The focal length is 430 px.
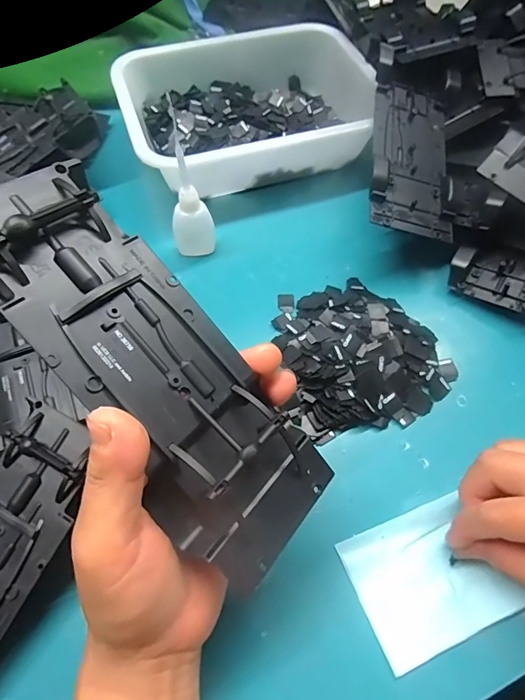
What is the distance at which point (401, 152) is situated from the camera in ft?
1.198

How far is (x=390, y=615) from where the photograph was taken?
0.248 meters

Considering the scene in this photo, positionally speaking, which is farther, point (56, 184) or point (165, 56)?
point (165, 56)

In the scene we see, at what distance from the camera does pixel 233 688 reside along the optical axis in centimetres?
22.6

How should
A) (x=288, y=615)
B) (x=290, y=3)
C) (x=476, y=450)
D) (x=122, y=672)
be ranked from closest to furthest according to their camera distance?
(x=122, y=672) < (x=288, y=615) < (x=476, y=450) < (x=290, y=3)

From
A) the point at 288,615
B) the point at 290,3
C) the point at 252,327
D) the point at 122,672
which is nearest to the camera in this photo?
the point at 122,672

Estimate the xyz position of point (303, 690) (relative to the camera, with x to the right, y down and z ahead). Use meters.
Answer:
(0.022, 0.185, 0.232)

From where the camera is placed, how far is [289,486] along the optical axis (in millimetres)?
202

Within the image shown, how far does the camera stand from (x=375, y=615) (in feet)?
0.812

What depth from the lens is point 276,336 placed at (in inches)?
13.47

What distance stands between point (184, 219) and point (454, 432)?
26.6 cm

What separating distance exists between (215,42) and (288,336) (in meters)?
0.362

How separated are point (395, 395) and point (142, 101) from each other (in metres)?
0.384

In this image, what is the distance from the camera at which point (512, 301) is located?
0.342 meters

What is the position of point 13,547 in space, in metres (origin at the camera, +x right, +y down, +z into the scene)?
(-0.134, 0.106, 0.230)

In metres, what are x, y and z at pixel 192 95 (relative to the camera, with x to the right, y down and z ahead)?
(-0.075, -0.271, 0.455)

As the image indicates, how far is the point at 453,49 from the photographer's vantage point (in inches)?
15.09

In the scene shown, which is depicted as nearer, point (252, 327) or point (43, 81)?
point (252, 327)

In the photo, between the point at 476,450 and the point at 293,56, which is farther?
the point at 293,56

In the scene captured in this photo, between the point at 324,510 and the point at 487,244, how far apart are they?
271 mm

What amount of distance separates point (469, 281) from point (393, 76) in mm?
201

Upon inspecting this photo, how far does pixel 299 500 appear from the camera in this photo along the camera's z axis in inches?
7.98

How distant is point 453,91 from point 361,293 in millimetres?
209
